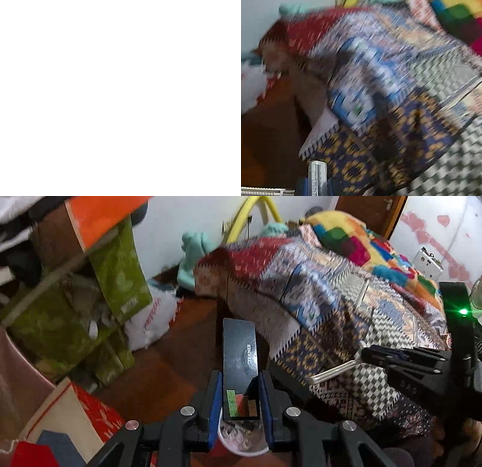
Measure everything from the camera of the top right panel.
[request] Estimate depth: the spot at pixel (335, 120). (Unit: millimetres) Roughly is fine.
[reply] 323 mm
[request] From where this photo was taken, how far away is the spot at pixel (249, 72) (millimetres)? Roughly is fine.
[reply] 733 mm
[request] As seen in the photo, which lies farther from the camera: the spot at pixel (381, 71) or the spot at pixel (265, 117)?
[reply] the spot at pixel (265, 117)
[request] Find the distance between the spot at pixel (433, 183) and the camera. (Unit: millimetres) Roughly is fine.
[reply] 269 mm
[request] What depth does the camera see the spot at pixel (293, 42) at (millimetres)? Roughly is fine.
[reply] 415 mm
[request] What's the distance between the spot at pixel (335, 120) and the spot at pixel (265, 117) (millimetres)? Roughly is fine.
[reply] 602 mm
